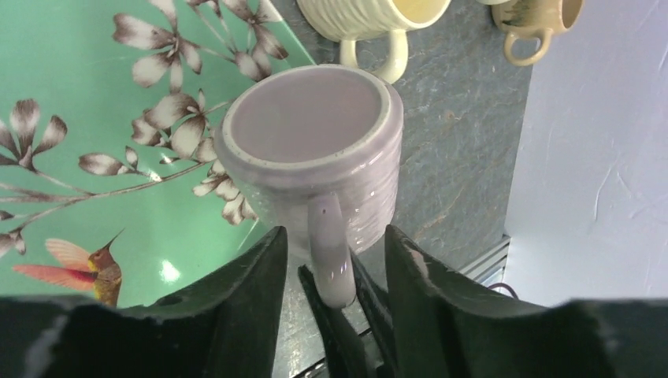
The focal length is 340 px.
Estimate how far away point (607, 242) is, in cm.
58.6
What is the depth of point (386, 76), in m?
0.25
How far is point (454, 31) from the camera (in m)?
0.41
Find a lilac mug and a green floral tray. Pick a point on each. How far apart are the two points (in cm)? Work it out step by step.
Lilac mug: pixel (307, 137), depth ≈ 16.6 cm
Green floral tray: pixel (128, 71), depth ≈ 19.6 cm
Offset in the image plane ≈ 11.6 cm
Depth offset = 19.6 − 16.6 = 3.0 cm
Distance = √(offset in the image plane² + depth offset²) = √(11.6² + 3.0²) = 12.0 cm
